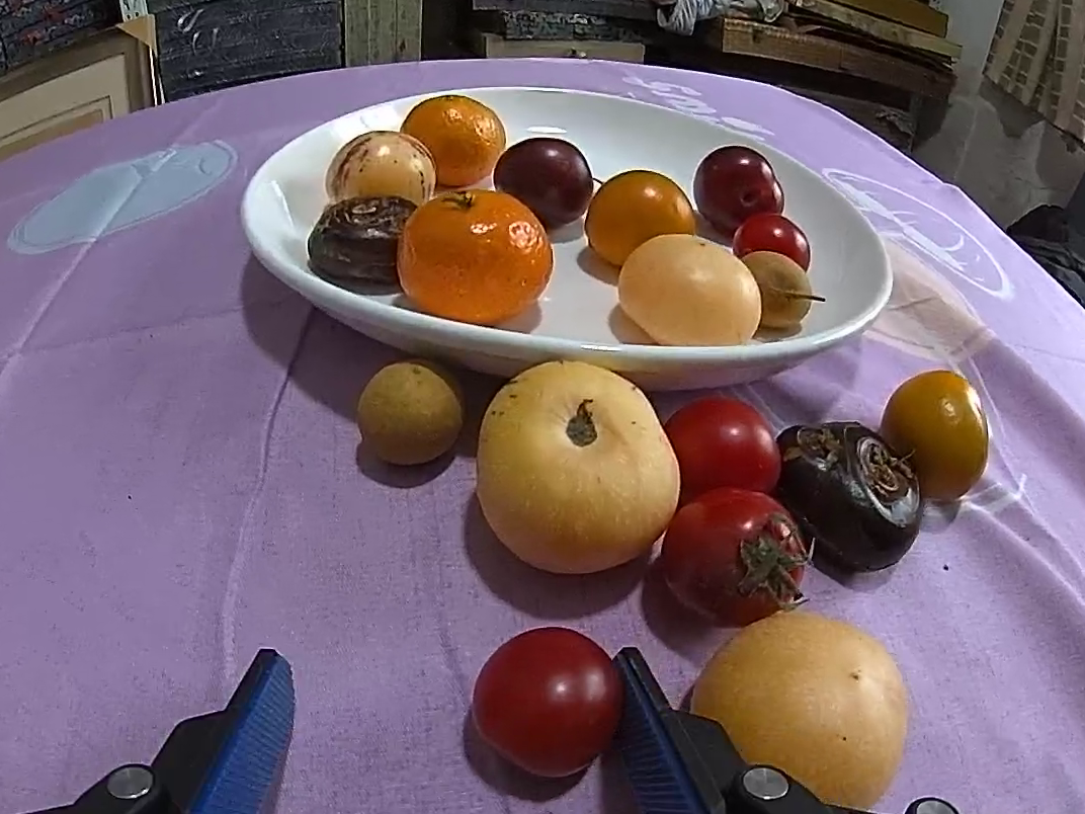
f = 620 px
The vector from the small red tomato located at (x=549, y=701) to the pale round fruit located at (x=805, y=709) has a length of 45 mm.
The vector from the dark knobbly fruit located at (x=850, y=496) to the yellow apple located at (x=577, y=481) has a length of 72 mm.
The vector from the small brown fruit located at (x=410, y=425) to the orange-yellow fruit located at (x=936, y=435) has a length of 146 mm.
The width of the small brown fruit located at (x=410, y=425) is 27 mm.
